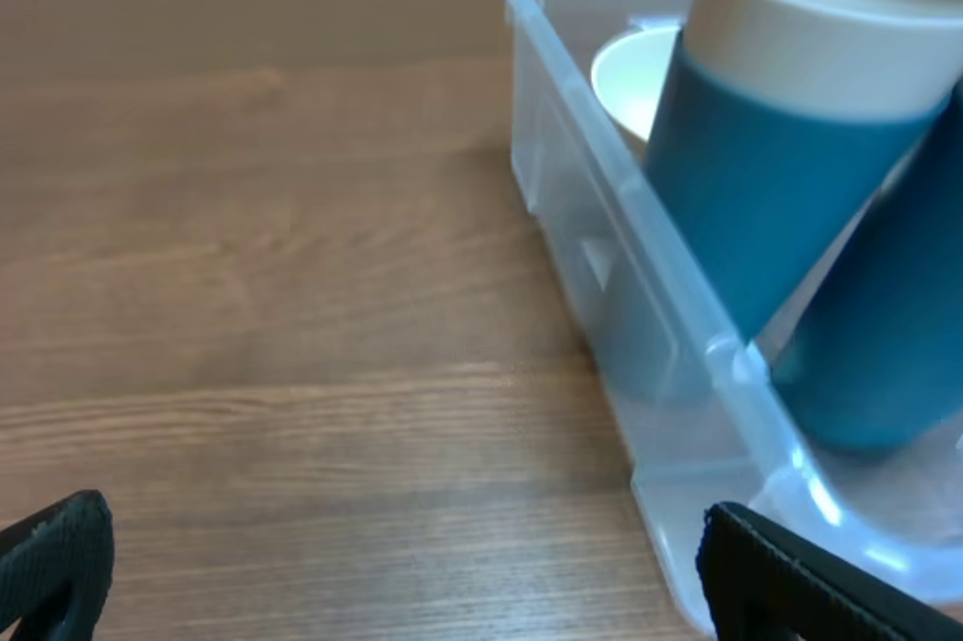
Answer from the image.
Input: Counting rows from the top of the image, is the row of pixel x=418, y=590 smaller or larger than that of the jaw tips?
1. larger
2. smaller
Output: 1
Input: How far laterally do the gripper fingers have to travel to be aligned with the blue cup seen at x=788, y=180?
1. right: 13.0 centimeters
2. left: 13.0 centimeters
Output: 1
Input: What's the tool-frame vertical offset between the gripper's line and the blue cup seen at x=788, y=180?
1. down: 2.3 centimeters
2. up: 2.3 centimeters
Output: 2
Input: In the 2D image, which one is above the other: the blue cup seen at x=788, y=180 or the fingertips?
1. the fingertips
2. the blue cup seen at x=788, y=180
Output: 2
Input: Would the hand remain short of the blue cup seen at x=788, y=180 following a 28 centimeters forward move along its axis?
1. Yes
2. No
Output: 2
